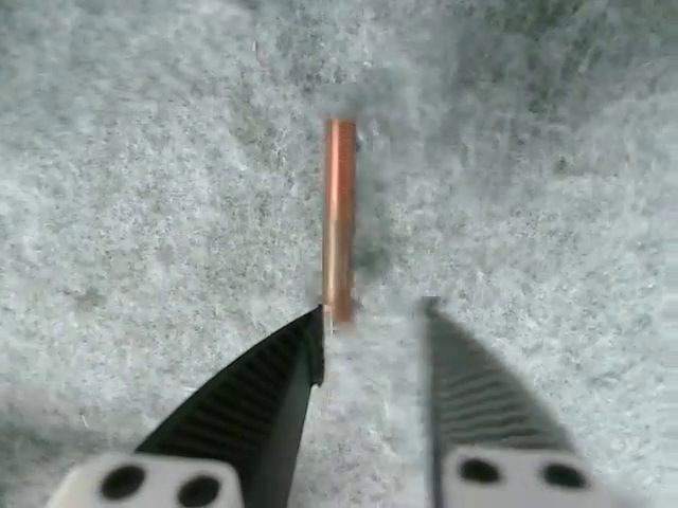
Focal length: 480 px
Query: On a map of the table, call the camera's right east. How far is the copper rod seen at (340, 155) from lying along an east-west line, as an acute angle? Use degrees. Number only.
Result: 89
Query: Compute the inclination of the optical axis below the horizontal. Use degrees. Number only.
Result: 61
